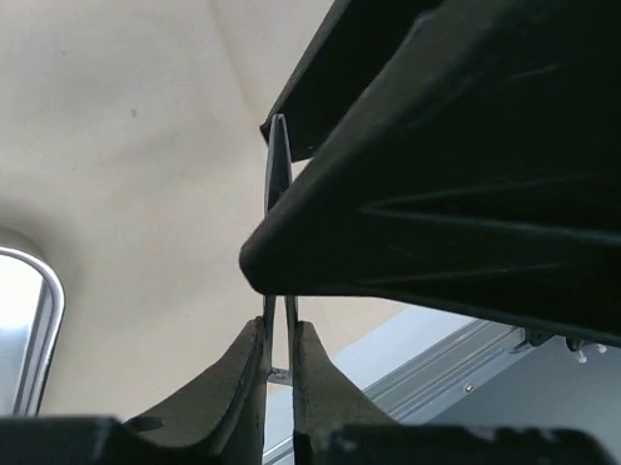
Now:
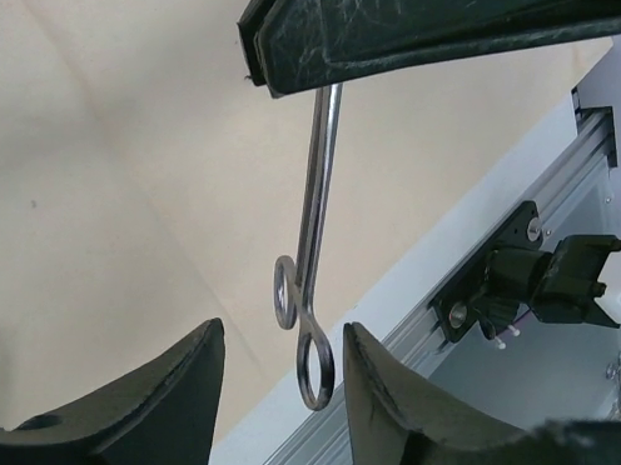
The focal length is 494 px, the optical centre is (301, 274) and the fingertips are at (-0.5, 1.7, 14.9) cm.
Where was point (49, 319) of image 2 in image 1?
[128, 239]
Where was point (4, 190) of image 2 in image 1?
[106, 92]
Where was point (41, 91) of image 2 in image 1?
out of view
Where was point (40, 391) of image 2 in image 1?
[107, 310]
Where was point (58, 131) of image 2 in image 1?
[172, 33]
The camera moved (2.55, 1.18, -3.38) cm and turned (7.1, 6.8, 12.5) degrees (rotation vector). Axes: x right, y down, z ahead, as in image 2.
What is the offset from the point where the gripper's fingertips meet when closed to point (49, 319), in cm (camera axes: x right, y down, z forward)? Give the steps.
In image 1: (128, 239)
Lens distortion: small
Without the rotation = (128, 239) rotated by (-7.1, -6.8, -12.5) degrees = (62, 347)
Disparity in y = 347 − 319 = 28 px
Pixels from centre = 347 − 274 = 73 px
Depth = (focal length × move down − pixels from centre × move ahead) / disparity = (494 × 1.18 − 73 × (-3.38)) / 28 = (582.92 − (-246.74)) / 28 = 829.66 / 28 = 29.6 cm
Right of the camera ≈ -15.3 cm
Down from the camera ≈ 2.7 cm
Offset = (right, down, depth) − fingertips = (-15.3, 2.7, 29.6) − (-0.5, 1.7, 14.9) = (-14.8, 1.0, 14.7) cm
Between the fingers? no
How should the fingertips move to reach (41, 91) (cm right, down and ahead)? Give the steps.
In image 1: out of view, so can't triangulate
Depth ≈ 27.6 cm
Right of the camera ≈ -14.7 cm
Down from the camera ≈ -10.4 cm
Offset = (right, down, depth) − fingertips = (-14.7, -10.4, 27.6) − (-0.5, 1.7, 14.9) = (-14.2, -12.1, 12.7) cm
Between the fingers? no
